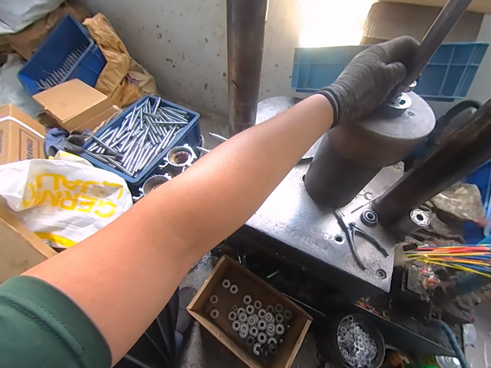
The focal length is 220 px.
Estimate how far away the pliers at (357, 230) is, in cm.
49.8
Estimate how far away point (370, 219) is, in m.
0.52
